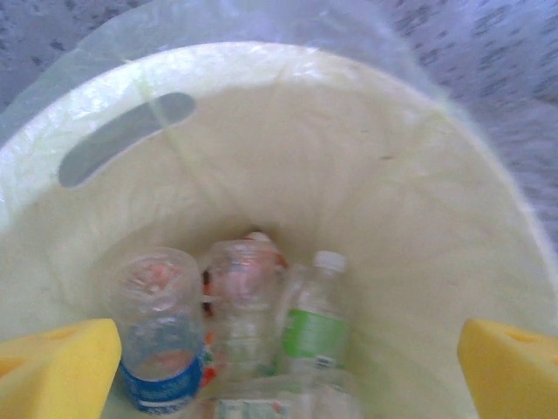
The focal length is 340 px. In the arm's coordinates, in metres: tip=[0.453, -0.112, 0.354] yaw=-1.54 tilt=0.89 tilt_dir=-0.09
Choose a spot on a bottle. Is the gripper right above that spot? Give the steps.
Bottle: at (316, 325)
Where the gripper would land: (251, 360)
Error right in the image ≈ 0.056 m
Error up in the image ≈ 0.028 m
Image right, in the arm's axes = (cos(yaw), sin(yaw)) = (cos(-1.54), sin(-1.54)) = (0.031, -1.000)
Image up, in the arm's axes = (-sin(yaw), cos(yaw)) = (1.000, 0.031)
Move = error right × image right + error up × image up = 0.056 × (0.031, -1.000) + 0.028 × (1.000, 0.031) = (0.030, -0.055) m
Target = tip + move = (0.453, -0.112) + (0.030, -0.055) = (0.483, -0.167) m
Length of the move = √(0.030² + (-0.055)²) = 0.063 m
Lined up (within 0.02 m)? 0.063 ≥ 0.02, so no
